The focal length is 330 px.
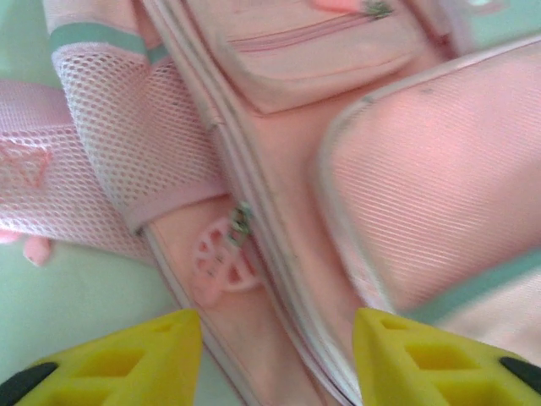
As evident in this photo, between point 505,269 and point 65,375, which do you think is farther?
point 505,269

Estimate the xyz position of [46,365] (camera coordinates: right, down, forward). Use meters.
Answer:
(-0.043, 0.032, 0.064)

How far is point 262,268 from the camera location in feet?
0.431

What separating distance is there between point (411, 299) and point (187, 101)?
0.419 ft

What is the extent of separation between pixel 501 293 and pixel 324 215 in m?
0.076

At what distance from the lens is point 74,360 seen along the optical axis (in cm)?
6.5

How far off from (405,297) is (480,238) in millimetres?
45

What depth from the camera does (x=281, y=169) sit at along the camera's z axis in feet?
0.477

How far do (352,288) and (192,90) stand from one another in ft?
0.359

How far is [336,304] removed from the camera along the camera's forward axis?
0.127 metres

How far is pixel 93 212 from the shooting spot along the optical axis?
0.448 feet

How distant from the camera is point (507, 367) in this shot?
0.199 feet

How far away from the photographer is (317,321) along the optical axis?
12.1cm

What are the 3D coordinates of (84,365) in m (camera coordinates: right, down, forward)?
(-0.037, 0.032, 0.064)

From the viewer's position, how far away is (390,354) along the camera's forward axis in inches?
2.59
